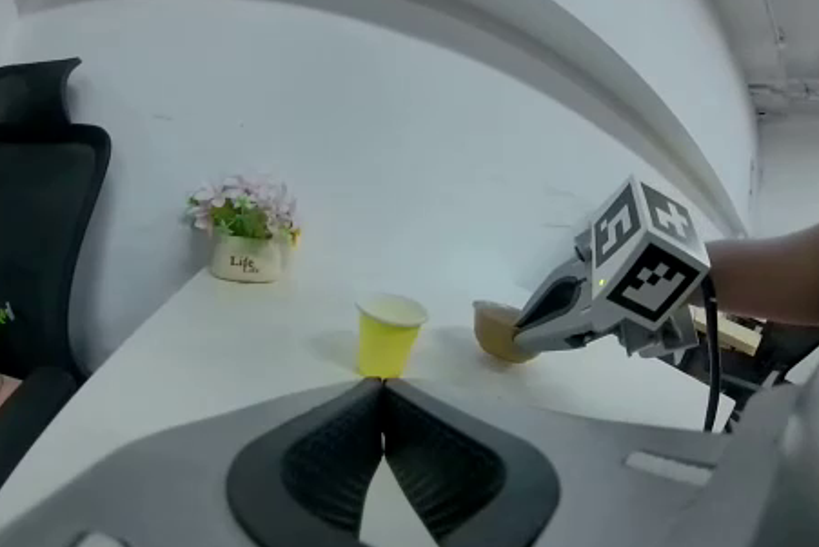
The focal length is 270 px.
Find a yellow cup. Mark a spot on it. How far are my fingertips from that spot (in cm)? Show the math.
Where the fingertips would meet: pixel (400, 372), depth ≈ 11.0 cm
Yellow cup: pixel (389, 335), depth ≈ 24.9 cm
Forward = object depth − fingertip depth = 24.9 − 11.0 = 13.9 cm
Right of the fingertips ≈ -0.1 cm
Down from the fingertips ≈ 3.0 cm
Distance = √(forward² + right² + down²) = √(13.9² + (-0.1)² + 3.0²) = 14.2 cm
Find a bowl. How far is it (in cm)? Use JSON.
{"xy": [498, 331], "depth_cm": 29.5}
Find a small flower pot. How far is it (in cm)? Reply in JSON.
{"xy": [246, 231], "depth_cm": 43.3}
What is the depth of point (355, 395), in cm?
9.2
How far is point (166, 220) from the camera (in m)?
0.49
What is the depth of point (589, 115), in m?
0.75
